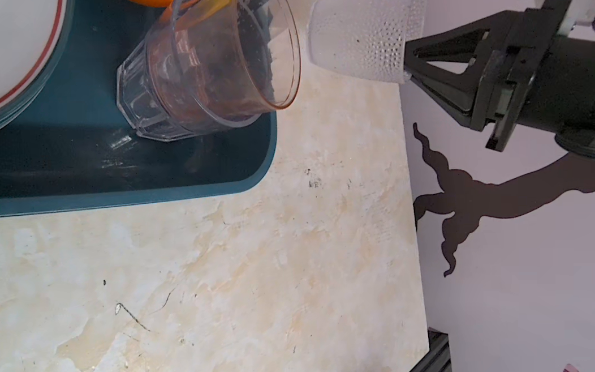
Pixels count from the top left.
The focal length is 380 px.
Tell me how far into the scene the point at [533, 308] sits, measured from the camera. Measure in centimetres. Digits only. 66.5
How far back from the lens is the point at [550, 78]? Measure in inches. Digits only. 11.9
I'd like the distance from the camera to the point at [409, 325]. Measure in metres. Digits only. 0.630
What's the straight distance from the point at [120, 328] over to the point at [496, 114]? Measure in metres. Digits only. 0.311
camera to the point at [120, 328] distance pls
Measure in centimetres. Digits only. 24.9
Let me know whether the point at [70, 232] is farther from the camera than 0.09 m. Yes
